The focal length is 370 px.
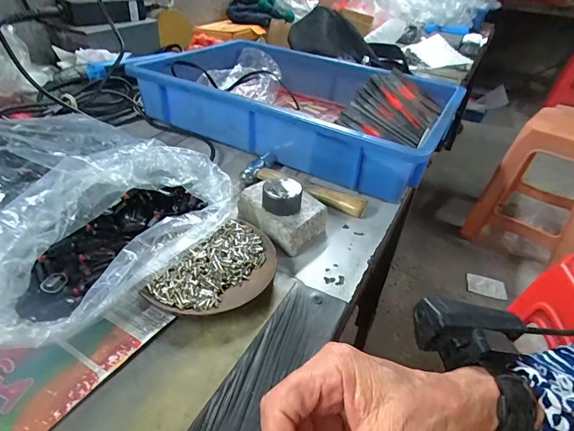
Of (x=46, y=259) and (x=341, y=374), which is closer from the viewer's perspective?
(x=341, y=374)

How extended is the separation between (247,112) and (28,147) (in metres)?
0.235

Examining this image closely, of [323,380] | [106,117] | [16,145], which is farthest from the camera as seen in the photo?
[106,117]

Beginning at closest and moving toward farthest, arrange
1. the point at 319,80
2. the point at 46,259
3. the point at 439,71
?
1. the point at 46,259
2. the point at 319,80
3. the point at 439,71

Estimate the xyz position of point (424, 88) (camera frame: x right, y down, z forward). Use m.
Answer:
(0.227, -0.211, 0.615)

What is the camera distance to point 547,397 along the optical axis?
22.4 cm

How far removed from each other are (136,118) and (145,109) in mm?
19

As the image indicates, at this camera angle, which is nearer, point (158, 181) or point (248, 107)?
point (158, 181)

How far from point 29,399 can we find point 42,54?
588 millimetres

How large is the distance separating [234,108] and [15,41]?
32.0 cm

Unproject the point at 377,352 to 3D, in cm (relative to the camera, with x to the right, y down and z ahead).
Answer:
(26.2, 39.9, 107.8)

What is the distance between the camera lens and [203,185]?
0.365m

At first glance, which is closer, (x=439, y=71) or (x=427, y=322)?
(x=427, y=322)

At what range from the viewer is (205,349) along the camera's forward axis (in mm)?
264

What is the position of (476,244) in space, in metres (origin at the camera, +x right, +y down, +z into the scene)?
(0.783, 0.119, 1.529)

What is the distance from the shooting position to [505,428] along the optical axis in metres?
0.214

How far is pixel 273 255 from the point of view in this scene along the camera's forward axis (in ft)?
1.060

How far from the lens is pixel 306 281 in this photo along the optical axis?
12.89 inches

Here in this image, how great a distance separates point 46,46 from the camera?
0.608 m

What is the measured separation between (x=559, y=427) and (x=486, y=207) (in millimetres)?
1402

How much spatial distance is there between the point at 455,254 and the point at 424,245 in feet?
0.413

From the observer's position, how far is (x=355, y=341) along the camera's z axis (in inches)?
37.25

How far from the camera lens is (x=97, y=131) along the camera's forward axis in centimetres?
40.9
